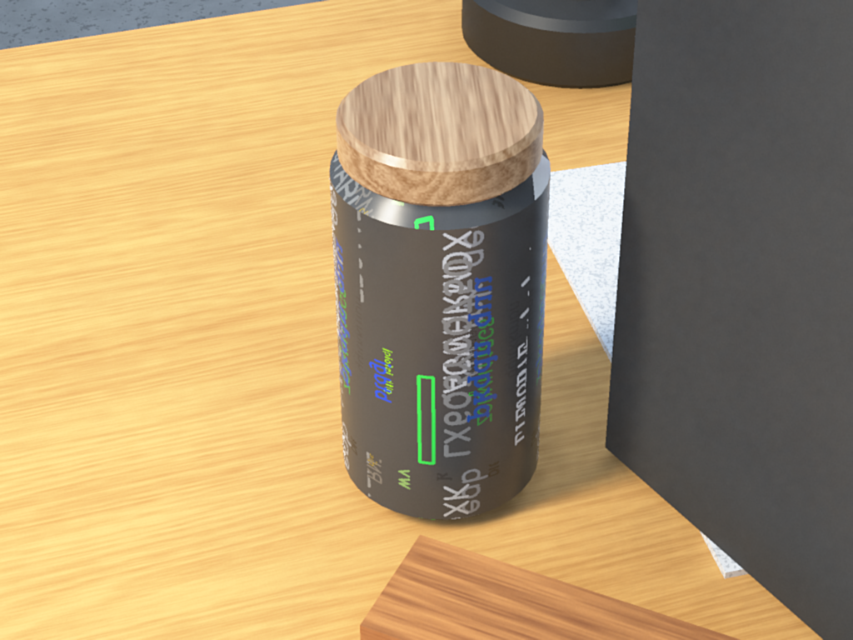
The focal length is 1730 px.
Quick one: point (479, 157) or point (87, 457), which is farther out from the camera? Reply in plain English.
Between point (87, 457) and point (479, 157), the object deeper in the scene is point (87, 457).
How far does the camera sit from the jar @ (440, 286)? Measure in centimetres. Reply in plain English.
Seen from the camera, the jar @ (440, 286) lies at a depth of 50.9 centimeters.
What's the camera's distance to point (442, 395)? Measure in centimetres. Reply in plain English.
The range from the camera to point (442, 395) is 53.4 centimeters.
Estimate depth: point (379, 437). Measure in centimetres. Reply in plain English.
In camera coordinates, point (379, 437) has a depth of 55.4 centimeters.
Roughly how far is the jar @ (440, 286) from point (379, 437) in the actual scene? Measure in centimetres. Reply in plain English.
The segment joining the jar @ (440, 286) and point (379, 437) has a length of 6.8 centimeters.
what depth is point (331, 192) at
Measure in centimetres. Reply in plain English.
The range from the camera to point (331, 192) is 51.9 centimeters.
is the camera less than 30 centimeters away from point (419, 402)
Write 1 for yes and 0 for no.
0
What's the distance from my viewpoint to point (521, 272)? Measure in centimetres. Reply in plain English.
Point (521, 272) has a depth from the camera of 51.9 centimeters.
